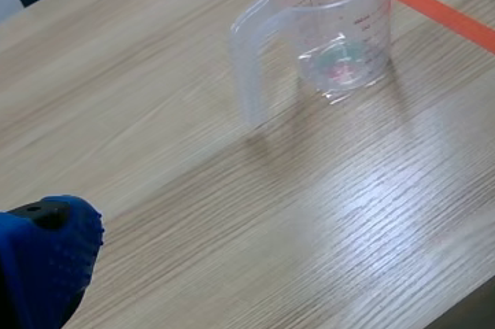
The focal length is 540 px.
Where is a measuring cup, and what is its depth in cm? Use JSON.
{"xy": [333, 18], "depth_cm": 35.4}
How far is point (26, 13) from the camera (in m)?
0.633
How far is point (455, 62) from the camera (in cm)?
40.3
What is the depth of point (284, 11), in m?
0.355
